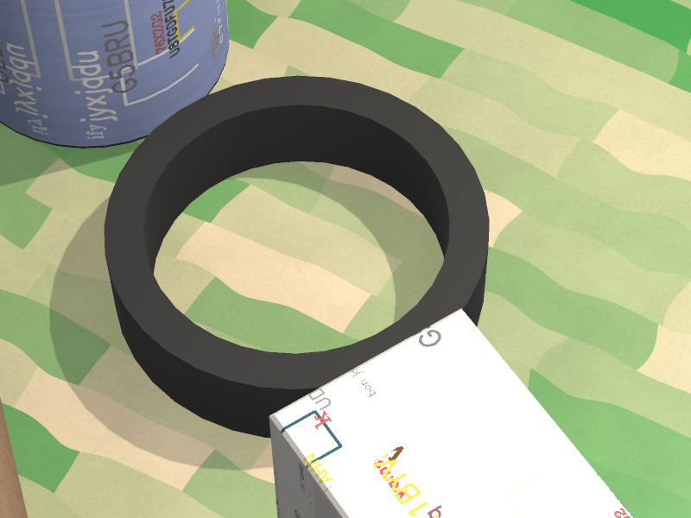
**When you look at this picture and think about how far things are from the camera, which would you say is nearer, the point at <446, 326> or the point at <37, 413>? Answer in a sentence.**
From the camera's viewpoint, the closer of the point at <446, 326> and the point at <37, 413> is the point at <446, 326>.

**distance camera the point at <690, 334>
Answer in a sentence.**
The point at <690, 334> appears at a camera distance of 483 mm.

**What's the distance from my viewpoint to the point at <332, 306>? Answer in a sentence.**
The depth of the point at <332, 306> is 489 mm.

